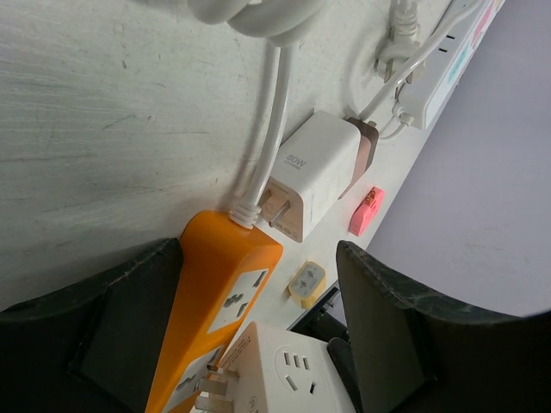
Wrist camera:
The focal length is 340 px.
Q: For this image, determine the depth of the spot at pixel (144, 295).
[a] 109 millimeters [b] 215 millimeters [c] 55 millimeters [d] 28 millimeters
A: a
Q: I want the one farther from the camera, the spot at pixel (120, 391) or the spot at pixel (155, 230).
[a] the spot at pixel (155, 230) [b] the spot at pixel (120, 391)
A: a
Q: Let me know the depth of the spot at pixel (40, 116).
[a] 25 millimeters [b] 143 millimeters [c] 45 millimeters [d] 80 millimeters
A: d
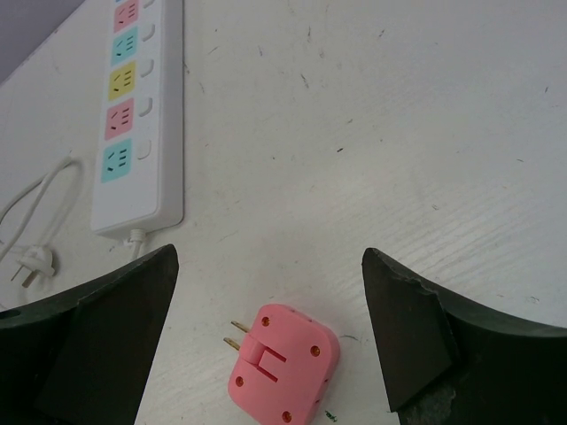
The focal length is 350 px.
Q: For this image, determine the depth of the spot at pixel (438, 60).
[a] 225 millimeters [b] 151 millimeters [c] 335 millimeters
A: a
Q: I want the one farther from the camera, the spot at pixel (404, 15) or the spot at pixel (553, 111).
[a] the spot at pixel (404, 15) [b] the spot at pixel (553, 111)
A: a
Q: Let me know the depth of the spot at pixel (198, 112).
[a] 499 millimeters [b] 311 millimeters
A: b
